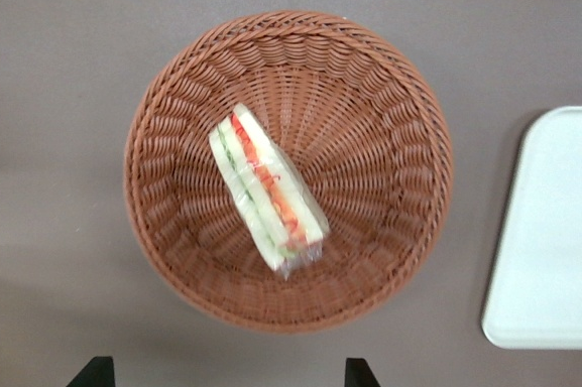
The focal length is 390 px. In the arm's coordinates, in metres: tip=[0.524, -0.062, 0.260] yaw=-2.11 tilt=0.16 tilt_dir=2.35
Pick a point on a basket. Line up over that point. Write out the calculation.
Basket: pixel (345, 104)
Spot straight below the gripper: (252, 245)
Error right in the image: about 0.082 m
Error up in the image: about 0.103 m
Image right, in the arm's axes = (cos(yaw), sin(yaw)) = (cos(-2.11), sin(-2.11)) = (-0.513, -0.858)
Image up, in the arm's axes = (-sin(yaw), cos(yaw)) = (0.858, -0.513)
Move = error right * image right + error up * image up = 0.082 * (-0.513, -0.858) + 0.103 * (0.858, -0.513) = (0.046, -0.123) m
Goal = tip + move = (0.524, -0.062) + (0.046, -0.123) = (0.570, -0.185) m
Distance to move = sqrt(0.046^2 + (-0.123)^2) = 0.131 m
Lined up to begin with (within 0.02 m)? 0.131 >= 0.02, so no
